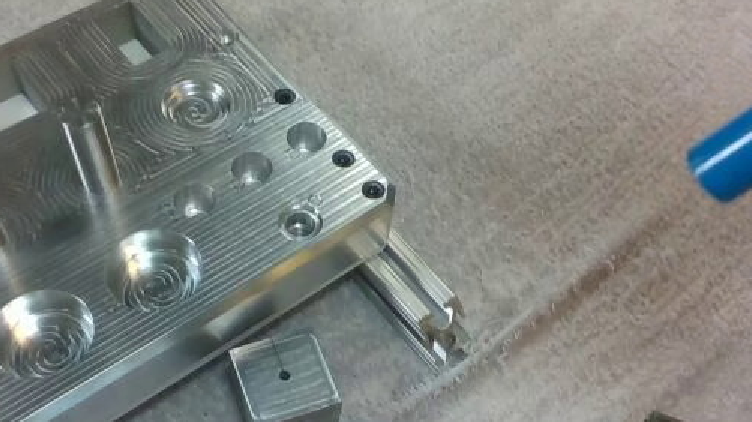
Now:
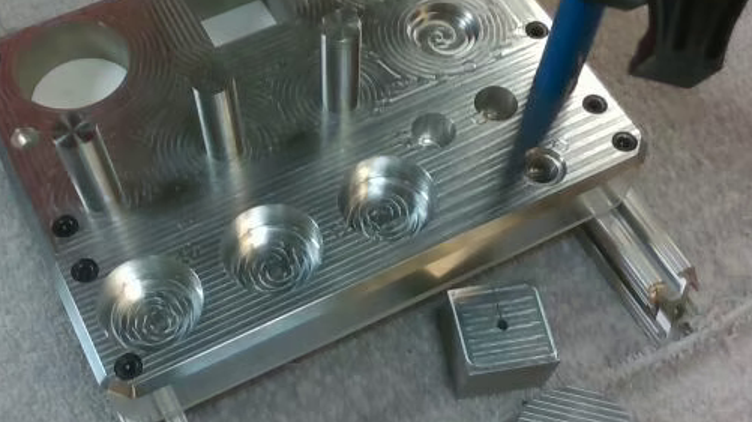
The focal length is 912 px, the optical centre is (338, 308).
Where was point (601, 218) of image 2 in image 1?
[370, 262]
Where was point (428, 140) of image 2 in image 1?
[194, 209]
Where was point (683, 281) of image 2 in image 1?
[450, 311]
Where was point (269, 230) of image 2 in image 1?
[39, 316]
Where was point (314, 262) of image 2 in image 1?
[90, 340]
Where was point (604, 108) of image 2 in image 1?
[352, 161]
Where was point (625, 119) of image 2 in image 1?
[372, 169]
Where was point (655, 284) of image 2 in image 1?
[424, 317]
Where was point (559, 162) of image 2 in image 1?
[315, 216]
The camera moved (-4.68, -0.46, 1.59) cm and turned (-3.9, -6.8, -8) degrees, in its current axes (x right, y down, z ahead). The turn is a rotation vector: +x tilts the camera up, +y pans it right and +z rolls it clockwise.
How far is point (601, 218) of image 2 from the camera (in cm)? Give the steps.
Same point in image 1: (370, 262)
Lens distortion: small
Without the rotation = (370, 262) rotated by (3.9, 6.8, 8) degrees = (490, 211)
Disparity in x = 490 − 601 = -111 px
Pixels from centre = 490 − 338 = 152 px
Depth = (focal length × move right − pixels from centre × move ahead) ÷ disparity = (912 × (-4.68) − 152 × 1.59) ÷ (-111) = (-4268.16 − 241.68) ÷ (-111) = -4509.84 ÷ (-111) = 40.6 cm
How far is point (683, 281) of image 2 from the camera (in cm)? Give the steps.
Same point in image 1: (450, 311)
Lens distortion: small
Without the rotation = (450, 311) rotated by (3.9, 6.8, 8) degrees = (565, 272)
Disparity in x = 565 − 683 = -118 px
Pixels from centre = 565 − 338 = 227 px
Depth = (focal length × move right − pixels from centre × move ahead) ÷ disparity = (912 × (-4.68) − 227 × 1.59) ÷ (-118) = (-4268.16 − 360.93) ÷ (-118) = -4629.09 ÷ (-118) = 39.2 cm
